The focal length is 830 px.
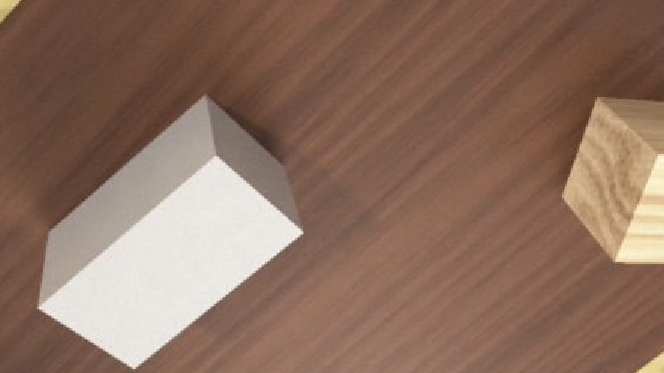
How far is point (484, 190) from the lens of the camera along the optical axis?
9.96 inches

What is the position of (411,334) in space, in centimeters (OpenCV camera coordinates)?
(2.7, 5.0, 27.9)

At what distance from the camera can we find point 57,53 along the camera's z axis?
0.671ft

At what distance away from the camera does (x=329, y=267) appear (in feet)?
0.841

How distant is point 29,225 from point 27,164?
0.019 m

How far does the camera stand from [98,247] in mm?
202

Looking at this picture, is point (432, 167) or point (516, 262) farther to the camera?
point (516, 262)

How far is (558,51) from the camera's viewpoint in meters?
0.232

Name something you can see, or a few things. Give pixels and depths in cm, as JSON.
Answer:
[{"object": "block", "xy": [168, 235], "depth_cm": 20.0}, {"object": "cube", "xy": [661, 182], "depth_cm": 22.0}]

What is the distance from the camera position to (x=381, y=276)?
10.34 inches

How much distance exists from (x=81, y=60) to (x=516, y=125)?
4.79 inches

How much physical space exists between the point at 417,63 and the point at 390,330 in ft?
0.312

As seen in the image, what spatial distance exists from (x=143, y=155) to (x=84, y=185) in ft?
0.063

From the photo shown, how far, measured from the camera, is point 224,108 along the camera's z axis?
8.71 inches

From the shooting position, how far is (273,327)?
0.868ft

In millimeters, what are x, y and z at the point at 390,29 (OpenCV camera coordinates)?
(15, -41, 219)
